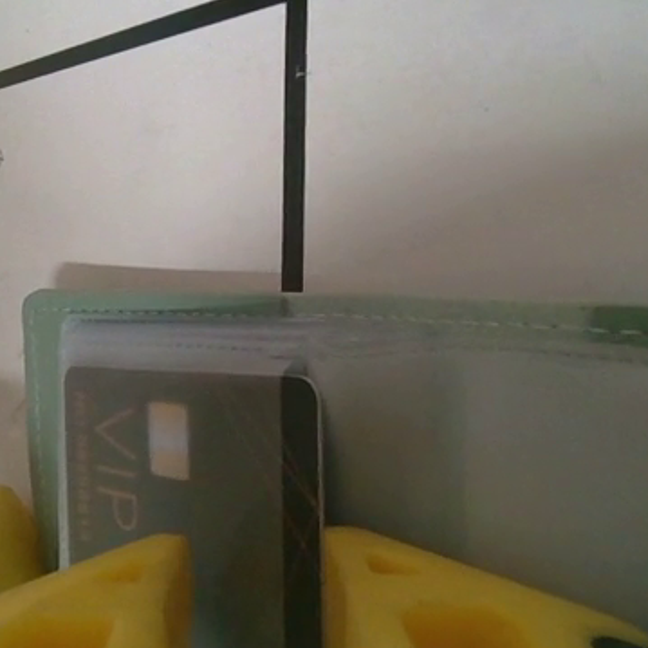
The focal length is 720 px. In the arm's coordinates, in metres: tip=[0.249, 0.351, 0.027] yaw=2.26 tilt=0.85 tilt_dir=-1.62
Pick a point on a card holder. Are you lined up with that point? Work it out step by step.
Card holder: pixel (527, 444)
Spot straight below the gripper: (310, 548)
Offset right in the image ≈ 0.030 m
Offset up in the image ≈ 0.016 m
Image right, in the arm's axes = (cos(yaw), sin(yaw)) = (cos(2.26), sin(2.26)) = (-0.636, 0.772)
Image up, in the arm's axes = (-sin(yaw), cos(yaw)) = (-0.772, -0.636)
Move = offset right × image right + offset up × image up = 0.030 × (-0.636, 0.772) + 0.016 × (-0.772, -0.636) = (-0.031, 0.013) m
Target = tip + move = (0.249, 0.351) + (-0.031, 0.013) = (0.218, 0.364) m
Length of the move = √((-0.031)² + 0.013²) = 0.034 m
Lined up (within 0.02 m)? 0.034 ≥ 0.02, so no
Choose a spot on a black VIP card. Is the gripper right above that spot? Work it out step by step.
Black VIP card: pixel (199, 453)
Spot straight below the gripper: (310, 548)
Offset right in the image ≈ -0.020 m
Offset up in the image ≈ 0.012 m
Image right, in the arm's axes = (cos(yaw), sin(yaw)) = (cos(2.26), sin(2.26)) = (-0.636, 0.772)
Image up, in the arm's axes = (-sin(yaw), cos(yaw)) = (-0.772, -0.636)
Move = offset right × image right + offset up × image up = -0.020 × (-0.636, 0.772) + 0.012 × (-0.772, -0.636) = (0.003, -0.023) m
Target = tip + move = (0.249, 0.351) + (0.003, -0.023) = (0.252, 0.328) m
Length of the move = √(0.003² + (-0.023)²) = 0.023 m
Lined up (within 0.02 m)? 0.023 ≥ 0.02, so no
